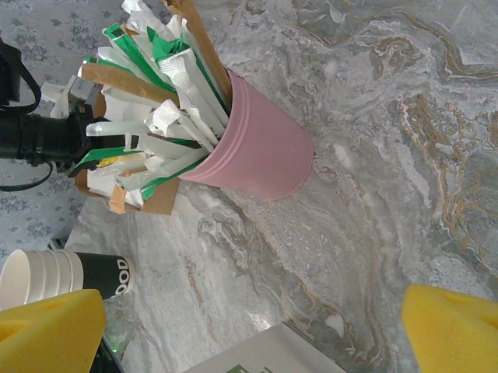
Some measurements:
How far apart sideways are the gripper tips and the pink cup located at (261, 158), and in what direction?

It comes to 1.1 cm right.

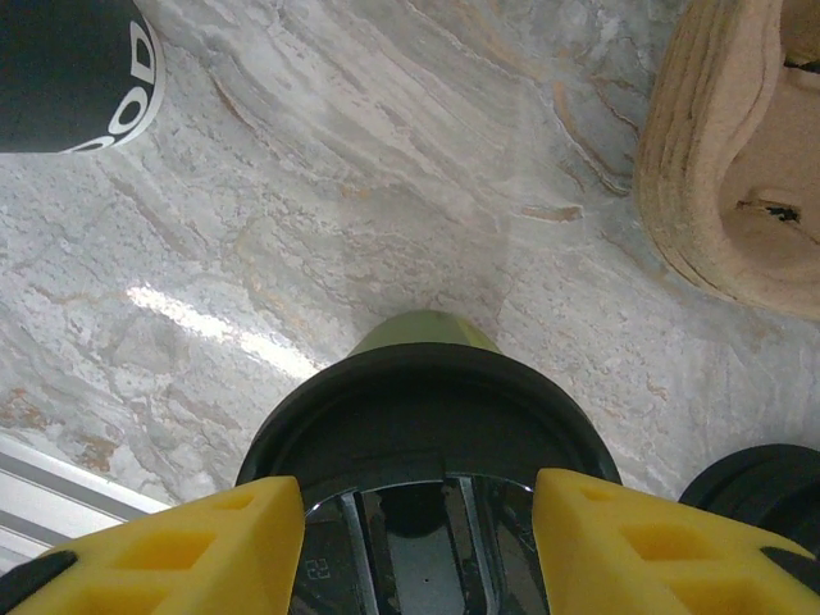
How far apart sideways are the gripper tips and the dark cup located at (81, 60), and in what direction?

It comes to 9.5 cm left.

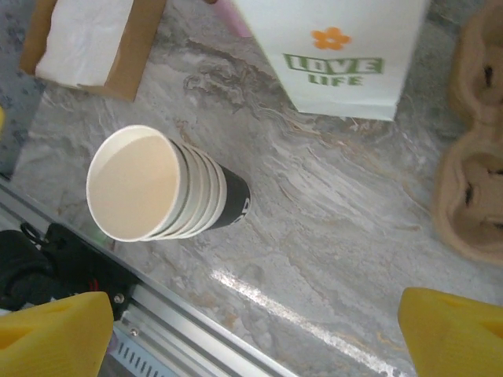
How far apart sideways are the gripper tips and the brown pulp cup carrier located at (467, 211), and in what direction?

It comes to 18.8 cm right.

